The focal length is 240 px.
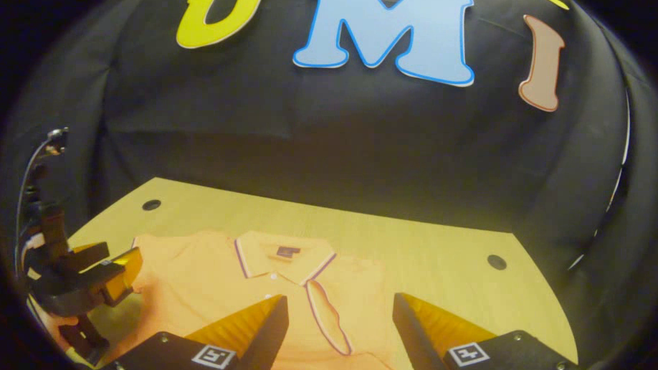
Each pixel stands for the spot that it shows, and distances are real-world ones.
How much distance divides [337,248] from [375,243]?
0.081 m

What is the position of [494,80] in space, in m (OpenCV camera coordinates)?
(0.318, -0.251, 0.339)

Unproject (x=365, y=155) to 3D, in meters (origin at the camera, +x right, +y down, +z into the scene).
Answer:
(0.075, -0.071, 0.477)

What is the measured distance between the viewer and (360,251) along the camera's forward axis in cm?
43.6

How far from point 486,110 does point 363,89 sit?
9.71 inches

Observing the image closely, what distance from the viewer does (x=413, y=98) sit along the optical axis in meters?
0.400

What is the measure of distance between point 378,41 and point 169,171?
2.335 ft

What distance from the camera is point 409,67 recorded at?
1.211ft

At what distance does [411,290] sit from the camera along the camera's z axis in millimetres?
342

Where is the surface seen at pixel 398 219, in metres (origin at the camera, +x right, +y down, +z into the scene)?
(0.169, 0.089, 0.546)

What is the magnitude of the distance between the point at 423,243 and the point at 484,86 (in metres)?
0.397

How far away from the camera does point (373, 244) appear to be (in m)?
0.455

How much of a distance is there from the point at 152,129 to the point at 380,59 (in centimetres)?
69.1

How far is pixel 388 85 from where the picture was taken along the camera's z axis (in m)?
0.399

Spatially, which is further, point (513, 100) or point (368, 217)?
point (368, 217)

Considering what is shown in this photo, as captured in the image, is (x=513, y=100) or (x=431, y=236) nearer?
(x=513, y=100)

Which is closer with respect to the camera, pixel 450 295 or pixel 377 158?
pixel 450 295

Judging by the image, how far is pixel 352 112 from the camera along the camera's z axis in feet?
1.438

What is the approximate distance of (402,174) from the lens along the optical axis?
1.579 ft

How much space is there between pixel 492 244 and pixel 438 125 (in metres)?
0.351

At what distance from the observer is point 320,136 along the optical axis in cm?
47.6
